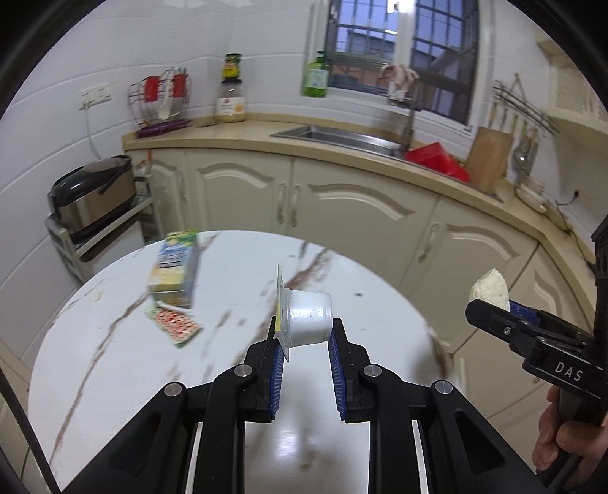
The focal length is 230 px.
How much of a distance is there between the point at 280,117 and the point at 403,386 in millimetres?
1334

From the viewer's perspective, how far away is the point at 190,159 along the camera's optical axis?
0.771 m

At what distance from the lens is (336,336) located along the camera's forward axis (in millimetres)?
108

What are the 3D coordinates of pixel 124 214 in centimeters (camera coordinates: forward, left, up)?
(70.4, 66.2, 20.6)

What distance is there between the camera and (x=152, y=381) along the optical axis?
0.646 ft

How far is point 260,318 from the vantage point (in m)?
0.283

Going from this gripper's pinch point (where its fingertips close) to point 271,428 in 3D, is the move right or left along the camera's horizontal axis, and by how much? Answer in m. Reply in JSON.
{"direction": "left", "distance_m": 0.031}

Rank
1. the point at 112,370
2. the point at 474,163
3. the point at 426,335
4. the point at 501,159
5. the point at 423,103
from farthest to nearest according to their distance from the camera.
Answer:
1. the point at 423,103
2. the point at 474,163
3. the point at 501,159
4. the point at 426,335
5. the point at 112,370

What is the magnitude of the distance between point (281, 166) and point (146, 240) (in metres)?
0.687

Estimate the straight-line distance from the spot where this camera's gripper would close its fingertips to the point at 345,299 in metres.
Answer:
0.195

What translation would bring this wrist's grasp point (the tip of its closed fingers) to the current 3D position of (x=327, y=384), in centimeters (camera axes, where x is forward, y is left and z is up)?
(9.4, -2.0, -7.6)

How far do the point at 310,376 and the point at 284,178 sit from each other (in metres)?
0.637

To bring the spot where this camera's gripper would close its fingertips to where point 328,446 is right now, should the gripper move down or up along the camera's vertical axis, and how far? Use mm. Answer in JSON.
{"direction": "down", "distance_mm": 117}

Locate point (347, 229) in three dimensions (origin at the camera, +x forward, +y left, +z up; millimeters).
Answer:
(777, -128, 132)

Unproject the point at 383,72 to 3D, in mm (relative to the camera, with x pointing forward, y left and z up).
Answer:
(689, -292, 759)

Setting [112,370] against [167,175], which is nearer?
[112,370]

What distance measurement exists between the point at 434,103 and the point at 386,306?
116.5cm

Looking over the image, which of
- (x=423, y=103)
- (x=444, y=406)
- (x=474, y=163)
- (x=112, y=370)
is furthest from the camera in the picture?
(x=423, y=103)

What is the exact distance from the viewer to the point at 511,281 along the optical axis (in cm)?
67.4

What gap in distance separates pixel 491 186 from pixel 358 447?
0.868 m

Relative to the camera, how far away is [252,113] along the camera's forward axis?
1119 mm

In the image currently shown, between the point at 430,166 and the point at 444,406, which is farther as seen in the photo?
the point at 430,166

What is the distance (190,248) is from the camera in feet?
0.994

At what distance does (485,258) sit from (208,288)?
813 millimetres

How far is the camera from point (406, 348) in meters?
0.264

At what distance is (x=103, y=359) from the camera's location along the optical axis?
0.198 meters

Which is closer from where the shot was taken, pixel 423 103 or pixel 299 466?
pixel 299 466
